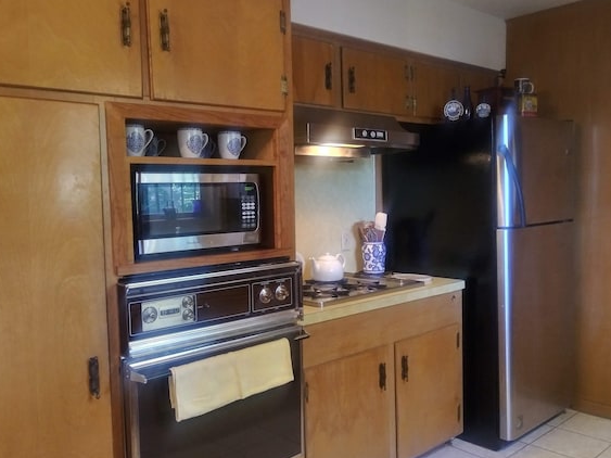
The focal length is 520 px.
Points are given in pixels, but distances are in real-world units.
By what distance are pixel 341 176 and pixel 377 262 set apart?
51 cm

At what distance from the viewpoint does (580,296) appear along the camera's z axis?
3194 millimetres

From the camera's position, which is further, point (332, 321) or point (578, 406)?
point (578, 406)

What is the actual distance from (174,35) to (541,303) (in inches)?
91.4

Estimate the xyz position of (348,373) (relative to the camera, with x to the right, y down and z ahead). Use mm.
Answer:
(183, 613, 2204)

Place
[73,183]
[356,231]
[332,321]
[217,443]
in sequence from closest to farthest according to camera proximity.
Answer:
[73,183] → [217,443] → [332,321] → [356,231]

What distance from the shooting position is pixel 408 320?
2.45m

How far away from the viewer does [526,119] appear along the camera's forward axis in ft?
8.78

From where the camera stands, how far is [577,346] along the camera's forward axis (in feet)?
10.5

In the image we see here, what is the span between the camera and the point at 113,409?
149 cm

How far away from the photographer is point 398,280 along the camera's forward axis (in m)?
2.68

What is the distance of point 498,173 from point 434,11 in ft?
3.41

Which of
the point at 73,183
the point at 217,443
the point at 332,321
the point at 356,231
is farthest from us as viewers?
the point at 356,231

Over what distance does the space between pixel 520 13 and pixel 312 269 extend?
7.03 ft

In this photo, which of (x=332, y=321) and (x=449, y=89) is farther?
(x=449, y=89)

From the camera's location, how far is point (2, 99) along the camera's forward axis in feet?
4.21

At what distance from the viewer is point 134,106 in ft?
4.98

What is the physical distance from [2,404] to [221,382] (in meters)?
0.60

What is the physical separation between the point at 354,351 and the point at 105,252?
1.17 m

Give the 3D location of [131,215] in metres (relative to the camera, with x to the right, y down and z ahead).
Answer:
(-0.51, -0.04, 1.53)

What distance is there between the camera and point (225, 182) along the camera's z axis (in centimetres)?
178

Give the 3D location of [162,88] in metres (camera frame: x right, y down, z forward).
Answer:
(-0.43, -0.43, 1.56)

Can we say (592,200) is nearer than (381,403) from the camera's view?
No
